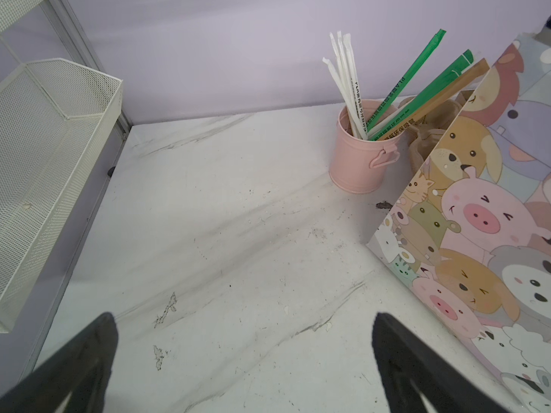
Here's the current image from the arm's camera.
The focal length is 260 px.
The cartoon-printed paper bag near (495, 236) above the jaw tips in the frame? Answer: yes
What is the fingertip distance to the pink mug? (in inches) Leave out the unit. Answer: 13.8
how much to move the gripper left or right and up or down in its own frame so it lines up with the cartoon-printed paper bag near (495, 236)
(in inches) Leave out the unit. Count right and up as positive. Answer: [7.8, -1.5]
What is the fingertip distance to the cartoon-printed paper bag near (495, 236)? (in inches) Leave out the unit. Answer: 8.9
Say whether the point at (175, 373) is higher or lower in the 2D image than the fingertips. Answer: lower
